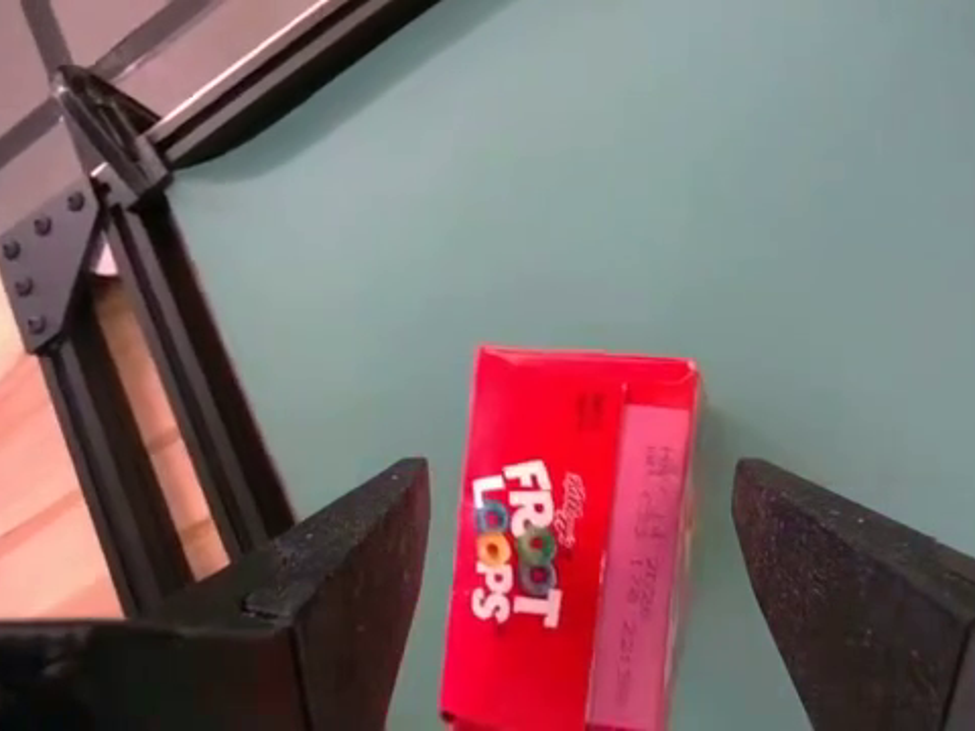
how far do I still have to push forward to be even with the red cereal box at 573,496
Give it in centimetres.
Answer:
0.8 centimetres
